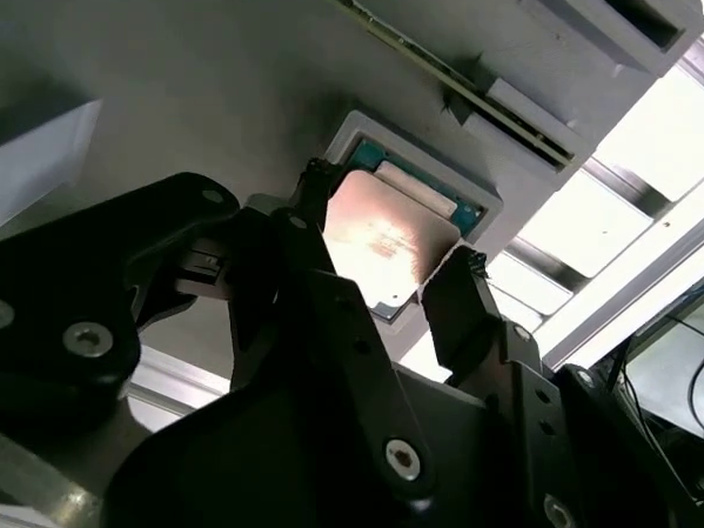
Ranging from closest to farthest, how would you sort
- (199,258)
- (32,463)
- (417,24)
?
(32,463)
(199,258)
(417,24)

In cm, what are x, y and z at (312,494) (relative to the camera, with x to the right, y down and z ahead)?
(-0.5, 3.1, 6.2)

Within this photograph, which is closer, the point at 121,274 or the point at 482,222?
the point at 121,274

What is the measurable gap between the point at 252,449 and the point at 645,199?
0.17 m

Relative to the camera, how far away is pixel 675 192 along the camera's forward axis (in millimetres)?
165

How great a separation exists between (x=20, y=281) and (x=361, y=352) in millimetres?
53

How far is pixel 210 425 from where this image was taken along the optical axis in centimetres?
6.4

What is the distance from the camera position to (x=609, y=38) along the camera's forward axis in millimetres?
112

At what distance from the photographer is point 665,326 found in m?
1.10

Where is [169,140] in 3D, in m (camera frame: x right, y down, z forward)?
(-0.059, -0.040, 0.151)

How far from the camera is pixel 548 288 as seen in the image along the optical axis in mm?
188

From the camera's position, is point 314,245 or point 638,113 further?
point 638,113

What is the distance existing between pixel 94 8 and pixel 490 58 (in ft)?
0.37

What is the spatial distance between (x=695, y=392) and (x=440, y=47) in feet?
4.79

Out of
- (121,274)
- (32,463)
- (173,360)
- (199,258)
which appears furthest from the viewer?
(173,360)

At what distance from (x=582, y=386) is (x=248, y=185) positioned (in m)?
0.12

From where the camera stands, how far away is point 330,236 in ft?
0.50

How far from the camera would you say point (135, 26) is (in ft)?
0.44

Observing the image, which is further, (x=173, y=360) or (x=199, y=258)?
(x=173, y=360)

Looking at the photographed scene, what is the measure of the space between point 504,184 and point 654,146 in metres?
0.05

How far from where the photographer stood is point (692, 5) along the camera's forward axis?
109 mm

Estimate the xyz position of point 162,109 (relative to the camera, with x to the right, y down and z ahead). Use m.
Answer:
(-0.059, -0.048, 0.146)

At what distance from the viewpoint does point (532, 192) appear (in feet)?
0.51
